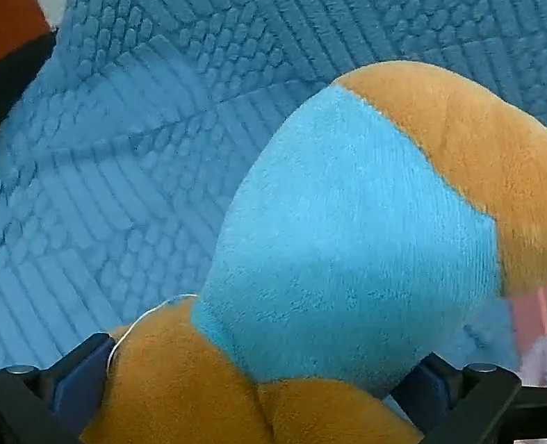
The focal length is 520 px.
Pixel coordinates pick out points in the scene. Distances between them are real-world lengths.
The straight-line distance between the point at <445, 251> and the point at <47, 50> is 28.6 centimetres.
Looking through the camera, the point at <315, 38> is about 28.5 centimetres away.
The point at <519, 322> and the point at <264, 31> sit about 27.8 centimetres from each other.
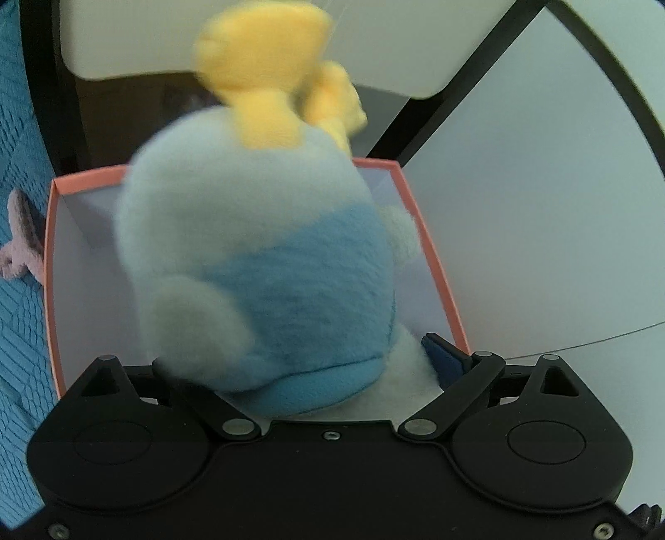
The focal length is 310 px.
The straight-line distance between the point at <307, 433> and the point at <483, 311> is 33.0 centimetres.
Looking through the camera, the point at <513, 181> is about 27.9 centimetres away.
The point at <518, 68> and the point at <540, 307> sit about 25.6 centimetres from each other.
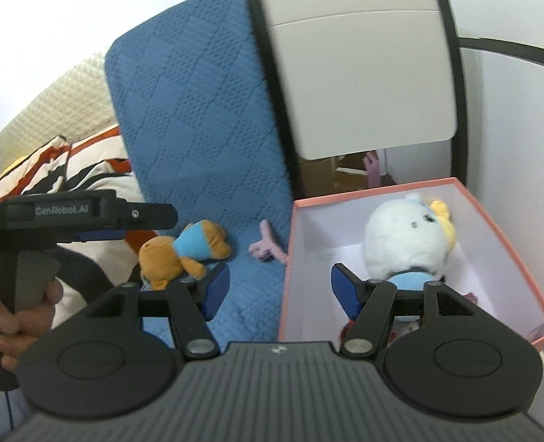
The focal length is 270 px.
The straight-line distance between the point at <124, 75> and the point at <386, 7> is 49.2 centimetres.
Looking through the camera, the point at <462, 235> is about 37.2 centimetres away.
The point at <508, 271> and the point at <486, 113> sit about 32.7 centimetres from each other.
